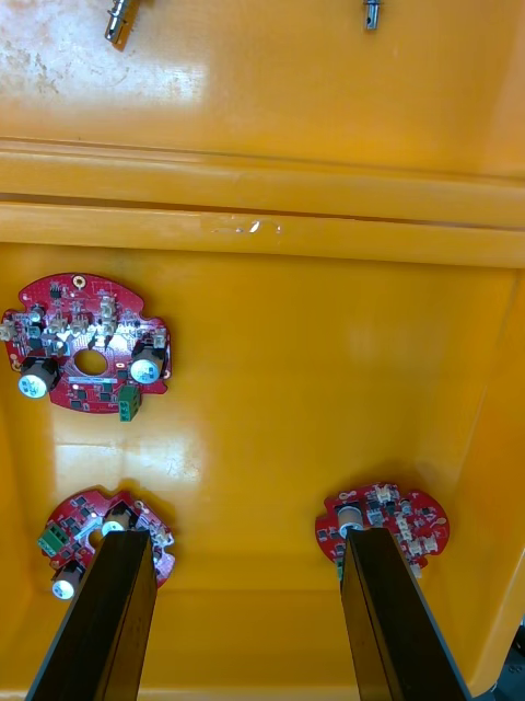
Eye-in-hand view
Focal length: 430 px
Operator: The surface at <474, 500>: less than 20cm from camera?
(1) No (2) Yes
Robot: 1
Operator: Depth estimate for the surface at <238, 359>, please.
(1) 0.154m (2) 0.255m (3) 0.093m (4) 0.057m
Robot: 2
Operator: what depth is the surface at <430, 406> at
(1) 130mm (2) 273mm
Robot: 2
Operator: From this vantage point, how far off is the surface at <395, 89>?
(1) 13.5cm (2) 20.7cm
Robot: 2
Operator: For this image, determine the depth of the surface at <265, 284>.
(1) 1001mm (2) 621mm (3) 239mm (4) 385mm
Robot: 3
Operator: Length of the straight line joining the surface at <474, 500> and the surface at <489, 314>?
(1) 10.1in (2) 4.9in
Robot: 2
